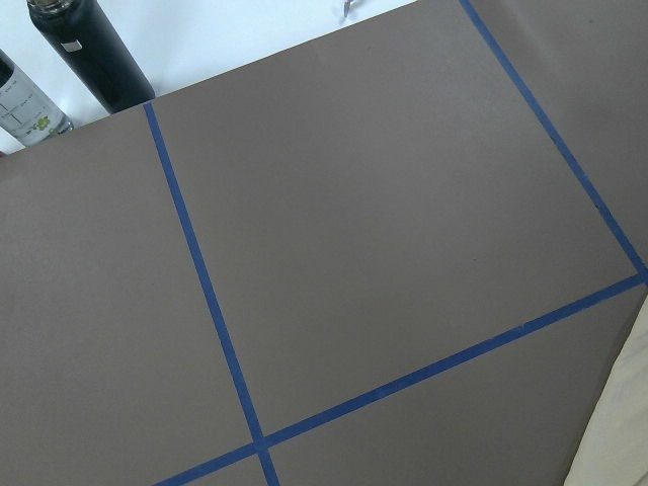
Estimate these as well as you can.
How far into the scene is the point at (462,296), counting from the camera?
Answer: It's 0.461 m away.
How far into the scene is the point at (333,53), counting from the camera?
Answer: It's 0.559 m away.
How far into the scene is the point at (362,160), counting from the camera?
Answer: It's 0.513 m away.
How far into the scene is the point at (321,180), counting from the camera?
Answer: It's 0.508 m away.
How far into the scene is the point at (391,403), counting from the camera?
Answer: It's 0.434 m away.
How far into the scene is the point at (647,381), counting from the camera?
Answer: It's 0.424 m away.
